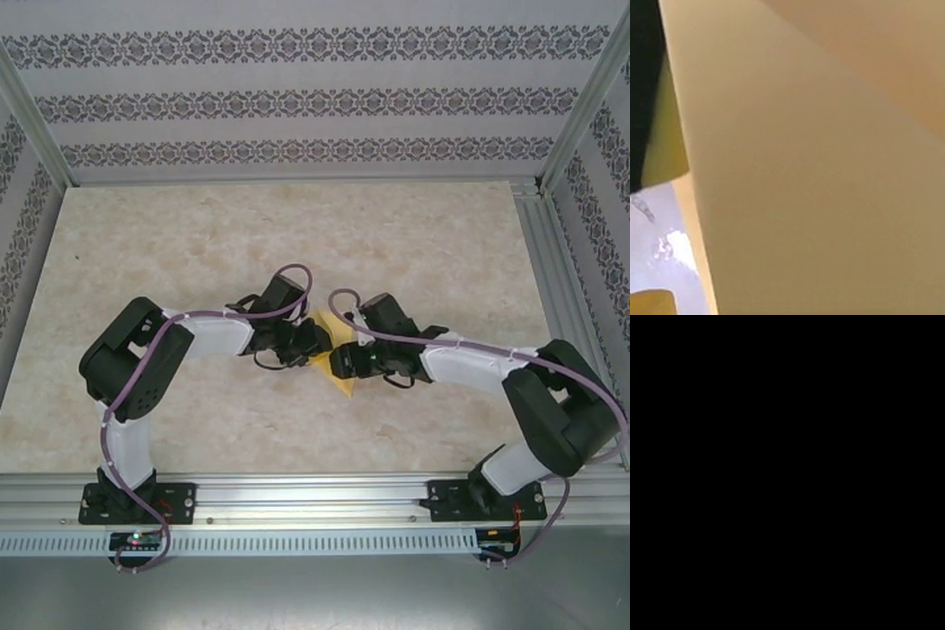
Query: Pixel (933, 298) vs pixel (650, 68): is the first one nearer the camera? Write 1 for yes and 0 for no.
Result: 0
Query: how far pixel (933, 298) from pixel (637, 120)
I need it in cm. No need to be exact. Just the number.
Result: 6
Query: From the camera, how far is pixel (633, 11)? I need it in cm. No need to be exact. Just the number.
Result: 7
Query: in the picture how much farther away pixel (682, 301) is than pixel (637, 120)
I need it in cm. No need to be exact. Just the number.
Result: 6
